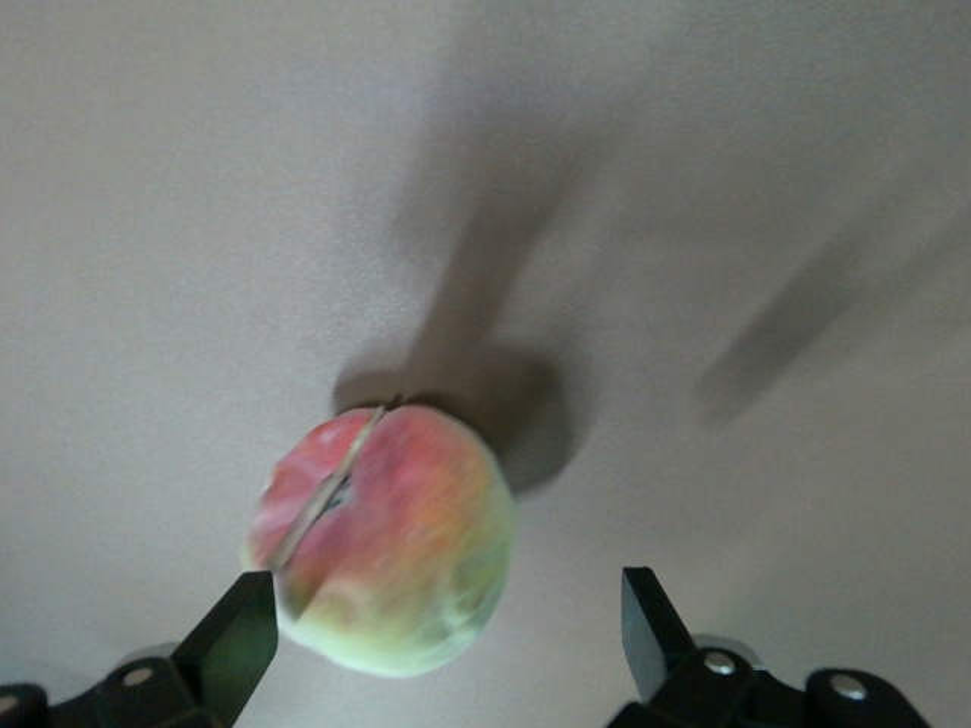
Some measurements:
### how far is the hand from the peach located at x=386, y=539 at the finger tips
0.030 m

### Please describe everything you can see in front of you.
A round peach, coloured pink, red, yellow and pale green, rests on a plain greyish surface near the left jaw of my open black gripper. Dark, soft-edged shadows stretch across the surface behind it and over to the right. Nothing else is lying on the surface in view.

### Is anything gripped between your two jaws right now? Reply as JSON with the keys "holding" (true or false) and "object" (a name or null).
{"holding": false, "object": null}

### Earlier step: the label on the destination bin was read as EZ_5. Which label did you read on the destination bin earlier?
EZ_5

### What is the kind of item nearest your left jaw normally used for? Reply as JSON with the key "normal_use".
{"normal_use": "eating"}

